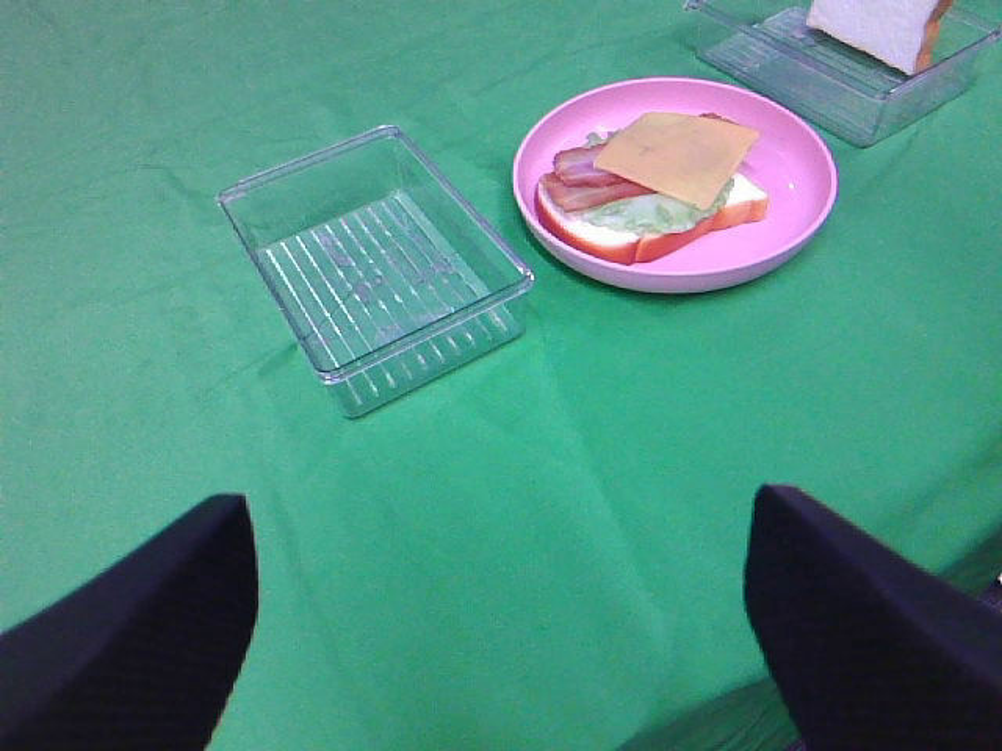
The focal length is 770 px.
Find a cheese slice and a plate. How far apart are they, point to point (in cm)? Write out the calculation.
Cheese slice: pixel (683, 157), depth ~ 51.8 cm
Plate: pixel (791, 163), depth ~ 53.8 cm
Offset in the image plane ~ 7.9 cm
Depth offset = 53.8 - 51.8 = 2.0 cm
Total distance = sqrt(offset in the image plane**2 + depth offset**2) = sqrt(7.9**2 + 2.0**2) = 8.1 cm
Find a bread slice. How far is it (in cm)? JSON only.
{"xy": [896, 32], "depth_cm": 60.4}
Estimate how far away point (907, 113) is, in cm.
56.5
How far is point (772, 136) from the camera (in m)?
0.553
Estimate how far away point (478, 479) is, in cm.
40.7
